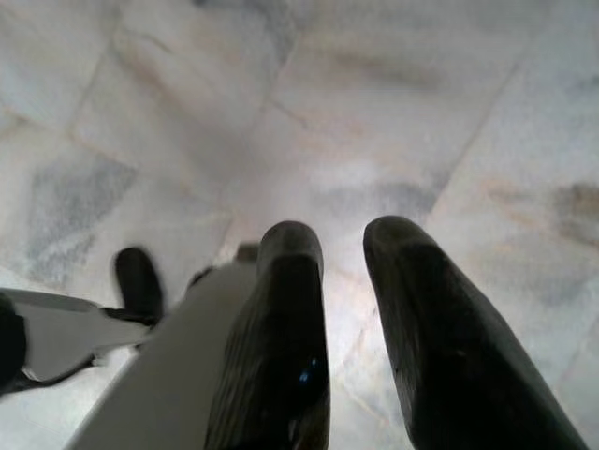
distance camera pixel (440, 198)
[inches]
Its depth is about 24.3 inches.
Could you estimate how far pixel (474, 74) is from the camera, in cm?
Approximately 60.1 centimetres.
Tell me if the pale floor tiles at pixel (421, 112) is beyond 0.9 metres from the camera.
No
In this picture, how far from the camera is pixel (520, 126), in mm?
That's 611 millimetres.
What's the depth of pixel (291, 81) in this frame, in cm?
Estimated at 61.1 centimetres.
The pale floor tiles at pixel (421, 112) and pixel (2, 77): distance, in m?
It comes to 0.699 metres.
